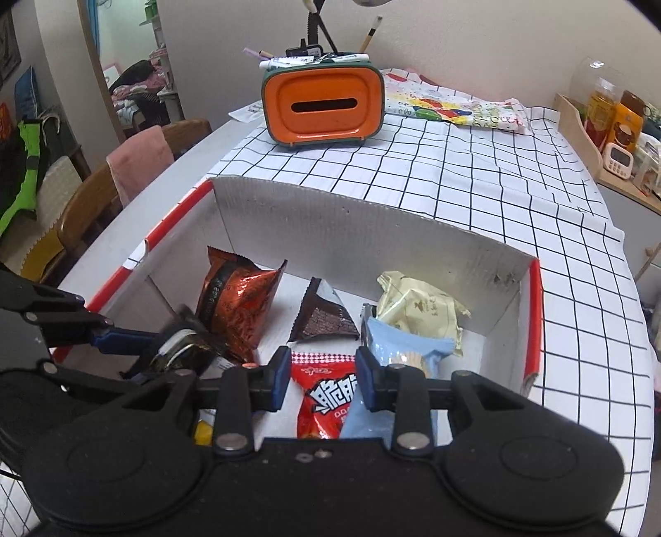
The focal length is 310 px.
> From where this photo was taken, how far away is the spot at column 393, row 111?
Around 56.2 centimetres.
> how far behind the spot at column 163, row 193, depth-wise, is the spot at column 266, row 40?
It's 25.3 centimetres deeper.
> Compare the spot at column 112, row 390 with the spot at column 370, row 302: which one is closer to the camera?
The closer one is the spot at column 112, row 390.
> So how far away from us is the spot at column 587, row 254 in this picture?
30.8 centimetres from the camera.
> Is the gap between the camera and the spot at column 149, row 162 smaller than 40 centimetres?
no
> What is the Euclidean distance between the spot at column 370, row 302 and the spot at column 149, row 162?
It's about 59.3 centimetres.
